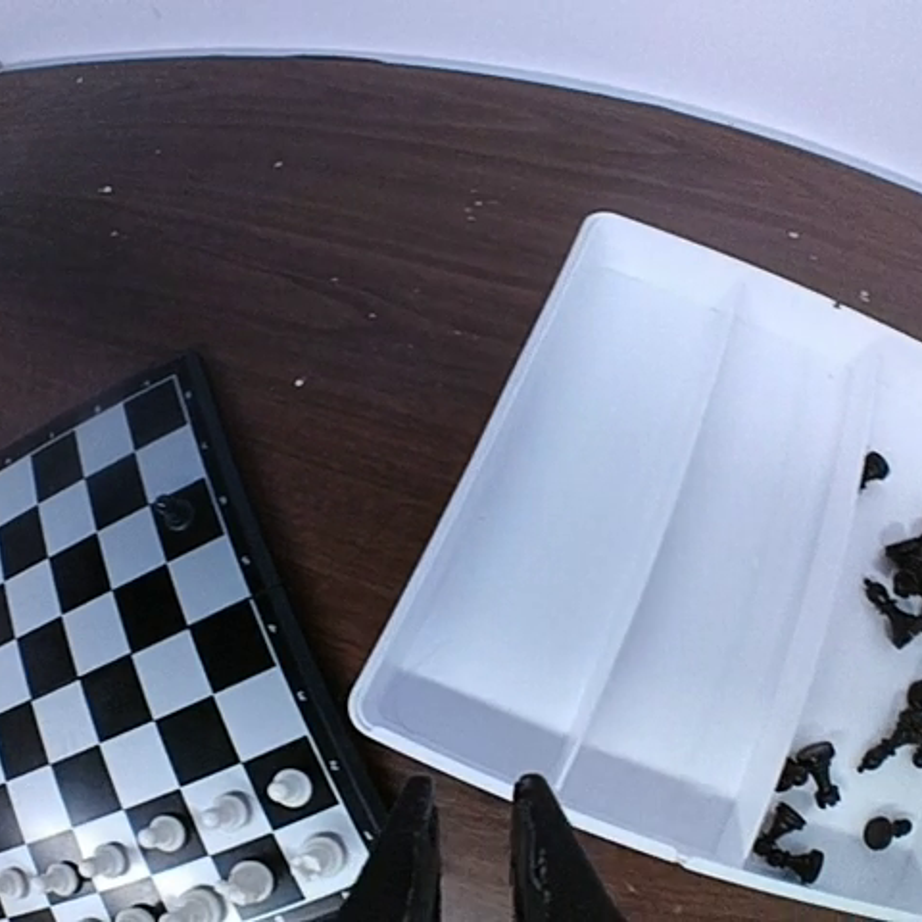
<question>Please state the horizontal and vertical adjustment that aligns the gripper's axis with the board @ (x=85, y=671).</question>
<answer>Left by 176 mm, down by 105 mm</answer>
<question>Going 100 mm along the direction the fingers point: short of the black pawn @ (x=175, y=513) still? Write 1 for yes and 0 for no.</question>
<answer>1</answer>
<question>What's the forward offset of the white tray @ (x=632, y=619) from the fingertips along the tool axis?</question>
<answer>155 mm</answer>
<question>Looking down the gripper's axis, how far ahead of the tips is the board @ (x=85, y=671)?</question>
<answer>129 mm</answer>
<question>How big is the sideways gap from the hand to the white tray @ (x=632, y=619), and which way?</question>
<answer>Right by 70 mm</answer>
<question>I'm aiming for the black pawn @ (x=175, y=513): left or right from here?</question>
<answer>Left</answer>
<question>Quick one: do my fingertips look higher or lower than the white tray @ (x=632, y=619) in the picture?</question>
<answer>Lower</answer>
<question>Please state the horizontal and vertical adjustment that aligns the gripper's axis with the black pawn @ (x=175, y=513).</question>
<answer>Left by 136 mm, down by 50 mm</answer>
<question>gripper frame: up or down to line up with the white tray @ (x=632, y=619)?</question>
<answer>Down</answer>
